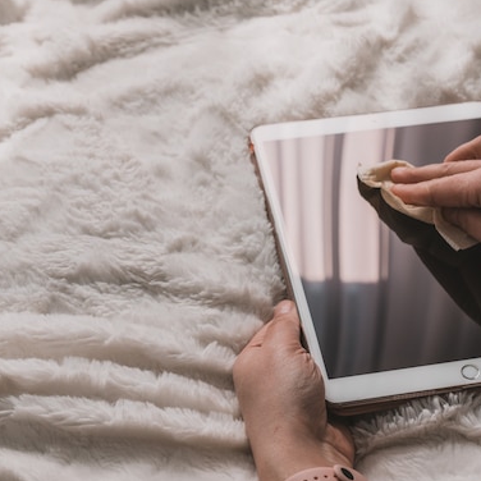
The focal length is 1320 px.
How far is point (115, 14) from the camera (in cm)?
98.9
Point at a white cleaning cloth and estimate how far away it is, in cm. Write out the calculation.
Location: (411, 210)
Endpoints: (361, 165), (472, 246)
Size in pixels = sqrt((472 - 361)^2 + (246 - 165)^2) = 137 px
True size: about 9.3 cm
Distance from the camera = focal length * true size / size in pixels = 1320 * 9.3 / 137 = 89.6 cm
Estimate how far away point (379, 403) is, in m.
0.817
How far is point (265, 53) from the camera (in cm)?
98.5
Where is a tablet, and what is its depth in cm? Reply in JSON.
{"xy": [406, 269], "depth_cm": 87.3}
